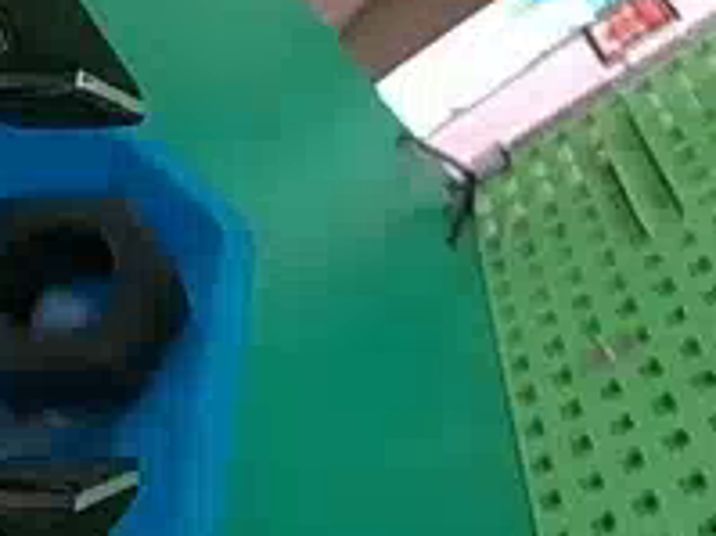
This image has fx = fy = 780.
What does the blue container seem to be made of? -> Plastic
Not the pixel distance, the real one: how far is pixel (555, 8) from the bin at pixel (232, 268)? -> 2.634 metres
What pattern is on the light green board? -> It has rows of small, evenly spaced raised bumps or holes.
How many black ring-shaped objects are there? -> One
